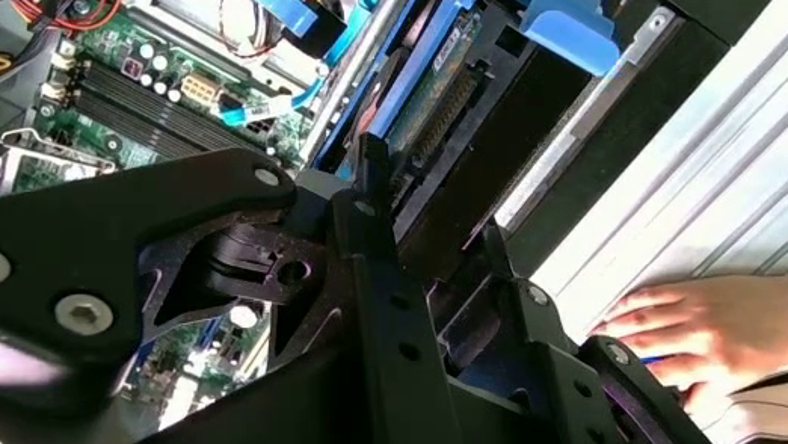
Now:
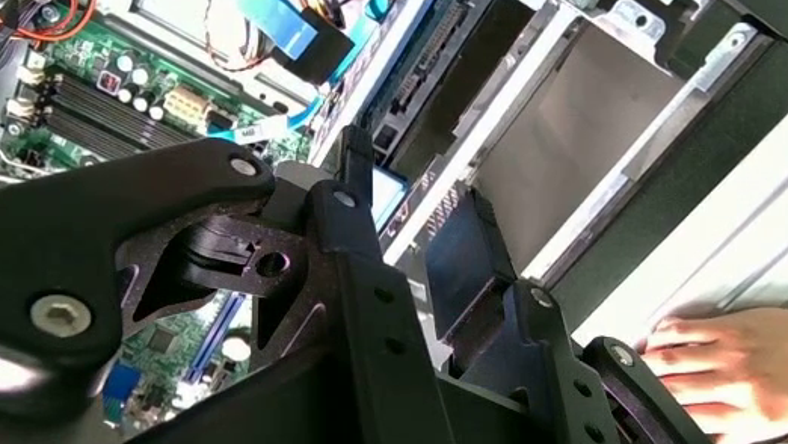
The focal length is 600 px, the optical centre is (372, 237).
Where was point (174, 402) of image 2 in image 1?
[185, 368]
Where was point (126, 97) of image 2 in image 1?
[147, 81]
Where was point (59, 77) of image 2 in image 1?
[88, 63]
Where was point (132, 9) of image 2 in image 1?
[153, 3]
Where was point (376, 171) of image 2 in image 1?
hidden
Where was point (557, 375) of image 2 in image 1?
on the gripper
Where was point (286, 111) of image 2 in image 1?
[289, 93]
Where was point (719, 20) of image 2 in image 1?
[642, 4]
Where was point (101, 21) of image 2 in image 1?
[126, 14]
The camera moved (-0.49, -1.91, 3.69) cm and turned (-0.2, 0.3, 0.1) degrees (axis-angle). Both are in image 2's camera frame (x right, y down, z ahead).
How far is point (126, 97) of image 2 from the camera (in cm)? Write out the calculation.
Same point in image 1: (147, 81)
Lens distortion: small
With the camera's turn undone = (147, 81) rotated by (0.2, -0.3, -0.1) degrees = (143, 79)
Shift in y = 79 − 97 = -18 px
Pixels from centre = 79 − 237 = -158 px
Depth = (focal length × move down − pixels from centre × move ahead) ÷ shift = (600 × (-1.91) − (-158) × 3.69) ÷ (-18) = (-1146 − (-583.02)) ÷ (-18) = -562.98 ÷ (-18) = 31.3 cm
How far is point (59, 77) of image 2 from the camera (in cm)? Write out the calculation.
Same point in image 1: (88, 63)
Lens distortion: small
With the camera's turn undone = (88, 63) rotated by (0.2, -0.3, -0.1) degrees = (84, 61)
Shift in x = 84 − 59 = 25 px
Pixels from centre = 84 − 372 = -288 px
Depth = (focal length × move right − pixels from centre × move ahead) ÷ shift = (600 × (-0.49) − (-288) × 3.69) ÷ 25 = (-294 − (-1062.72)) ÷ 25 = 768.72 ÷ 25 = 30.7 cm
